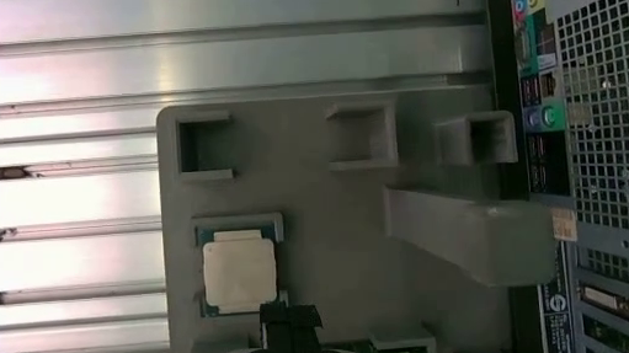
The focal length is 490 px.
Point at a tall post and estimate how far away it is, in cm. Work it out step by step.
Pixel: (468, 230)
Opposite edges: (464, 274), (471, 199)
Apparent size = sqrt((471 - 464)^2 + (274 - 199)^2) = 75 px
Actual size: about 2.8 cm
Depth = focal length * actual size / apparent size = 490 * 2.8 / 75 = 18.3 cm
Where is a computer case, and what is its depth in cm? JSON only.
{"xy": [586, 59], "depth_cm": 24.3}
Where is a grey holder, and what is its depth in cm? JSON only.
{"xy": [335, 242], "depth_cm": 30.7}
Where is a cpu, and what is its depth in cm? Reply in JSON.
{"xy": [239, 273], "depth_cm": 29.1}
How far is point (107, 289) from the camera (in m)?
0.31
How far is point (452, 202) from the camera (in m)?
0.20
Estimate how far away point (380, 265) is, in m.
0.31
